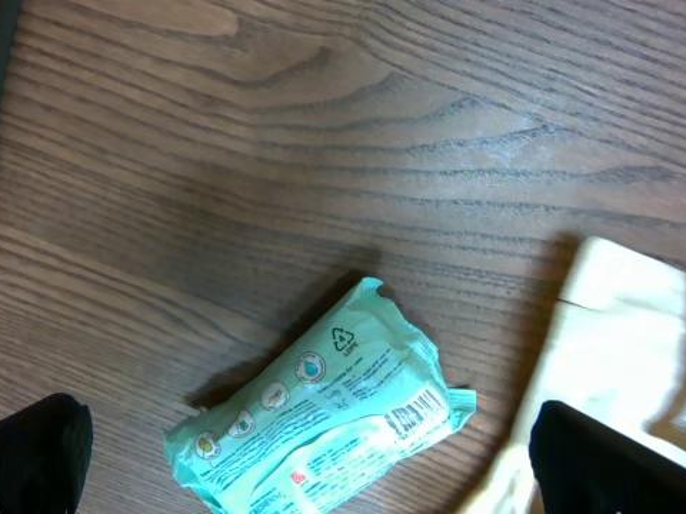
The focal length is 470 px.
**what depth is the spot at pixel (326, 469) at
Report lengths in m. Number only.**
0.203

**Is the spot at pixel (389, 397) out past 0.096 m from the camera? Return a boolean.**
true

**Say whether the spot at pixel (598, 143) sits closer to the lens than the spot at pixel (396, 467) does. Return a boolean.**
true

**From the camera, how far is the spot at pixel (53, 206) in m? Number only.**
0.206

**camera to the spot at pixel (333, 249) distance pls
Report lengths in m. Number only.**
0.207

